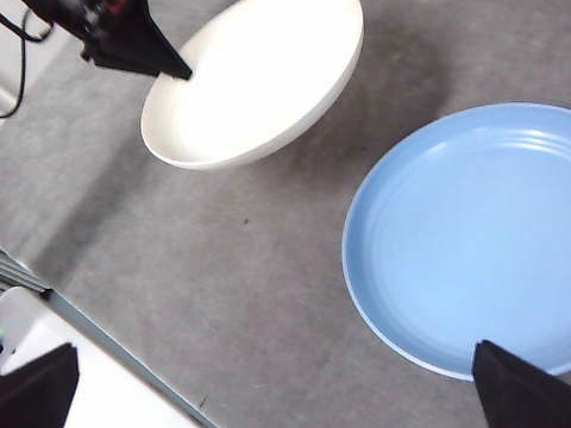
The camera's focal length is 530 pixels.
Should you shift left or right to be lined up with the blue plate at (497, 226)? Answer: Easy: right.
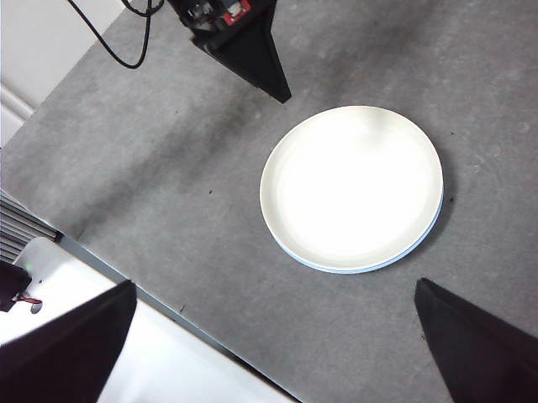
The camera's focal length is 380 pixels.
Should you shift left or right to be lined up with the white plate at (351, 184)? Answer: Easy: right.
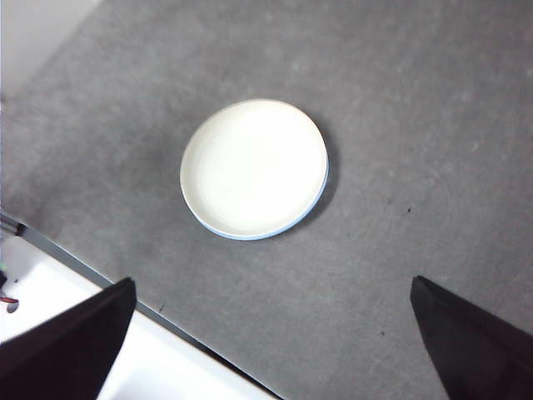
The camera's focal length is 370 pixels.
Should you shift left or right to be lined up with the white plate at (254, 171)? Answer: Easy: left.
